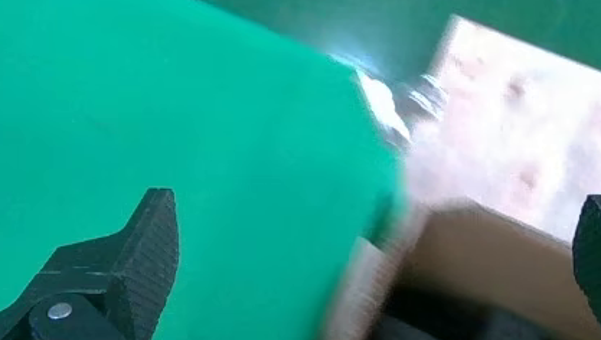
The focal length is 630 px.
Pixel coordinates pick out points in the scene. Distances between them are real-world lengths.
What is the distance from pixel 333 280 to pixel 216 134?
0.167 metres

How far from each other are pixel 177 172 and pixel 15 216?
0.150 metres

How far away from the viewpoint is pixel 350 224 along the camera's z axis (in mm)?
537

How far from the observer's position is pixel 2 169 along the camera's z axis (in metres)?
0.586

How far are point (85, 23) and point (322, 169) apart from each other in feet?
0.887

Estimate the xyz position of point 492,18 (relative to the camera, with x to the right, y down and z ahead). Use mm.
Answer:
(182, -144, 585)

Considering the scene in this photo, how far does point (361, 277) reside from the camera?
0.520 metres

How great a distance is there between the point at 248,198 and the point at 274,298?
90 millimetres

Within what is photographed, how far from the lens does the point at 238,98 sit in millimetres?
577

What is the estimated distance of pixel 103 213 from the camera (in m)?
0.564

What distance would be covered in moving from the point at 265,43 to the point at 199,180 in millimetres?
141

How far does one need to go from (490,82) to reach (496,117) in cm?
3.4

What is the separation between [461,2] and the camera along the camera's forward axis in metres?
0.592

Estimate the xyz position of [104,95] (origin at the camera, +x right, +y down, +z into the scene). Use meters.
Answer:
(-0.180, -0.068, 0.593)

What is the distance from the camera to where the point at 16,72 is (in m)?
0.609

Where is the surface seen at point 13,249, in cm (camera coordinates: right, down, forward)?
(-25.0, 7.0, 56.5)

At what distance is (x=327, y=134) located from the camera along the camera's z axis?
0.559m

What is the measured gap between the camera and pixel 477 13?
1.929 ft
